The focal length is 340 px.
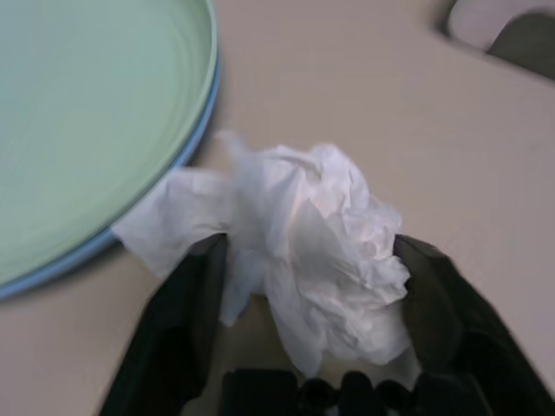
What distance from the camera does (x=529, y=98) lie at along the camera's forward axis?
160mm

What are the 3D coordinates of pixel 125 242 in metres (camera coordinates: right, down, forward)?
(-0.054, 0.011, 0.119)

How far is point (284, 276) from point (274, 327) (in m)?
0.024

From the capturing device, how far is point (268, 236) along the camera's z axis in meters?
0.108

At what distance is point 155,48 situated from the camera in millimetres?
159

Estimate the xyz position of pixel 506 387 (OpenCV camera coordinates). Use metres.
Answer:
(0.045, 0.035, 0.067)

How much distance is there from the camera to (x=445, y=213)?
0.446 feet

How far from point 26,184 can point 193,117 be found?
74mm

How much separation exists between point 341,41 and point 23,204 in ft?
0.540

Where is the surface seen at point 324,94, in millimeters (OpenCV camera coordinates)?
(22, -56, 162)

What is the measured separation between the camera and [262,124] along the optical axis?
0.155 metres

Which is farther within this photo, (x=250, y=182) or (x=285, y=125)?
(x=285, y=125)

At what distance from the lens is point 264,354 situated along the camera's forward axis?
117mm

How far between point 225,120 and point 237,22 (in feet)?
0.223

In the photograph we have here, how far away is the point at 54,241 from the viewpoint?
12.4cm

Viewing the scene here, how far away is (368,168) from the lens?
0.475ft

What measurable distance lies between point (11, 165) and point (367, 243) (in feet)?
0.483

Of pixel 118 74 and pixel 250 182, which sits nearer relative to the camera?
pixel 250 182

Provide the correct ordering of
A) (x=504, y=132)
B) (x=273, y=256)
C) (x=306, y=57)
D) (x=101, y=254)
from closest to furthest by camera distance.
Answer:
(x=273, y=256) → (x=101, y=254) → (x=504, y=132) → (x=306, y=57)

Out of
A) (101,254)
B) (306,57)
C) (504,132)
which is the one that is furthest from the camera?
(306,57)

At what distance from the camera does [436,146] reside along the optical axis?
0.490 feet

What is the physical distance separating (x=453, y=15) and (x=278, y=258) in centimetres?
15.9

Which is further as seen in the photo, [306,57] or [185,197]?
[306,57]
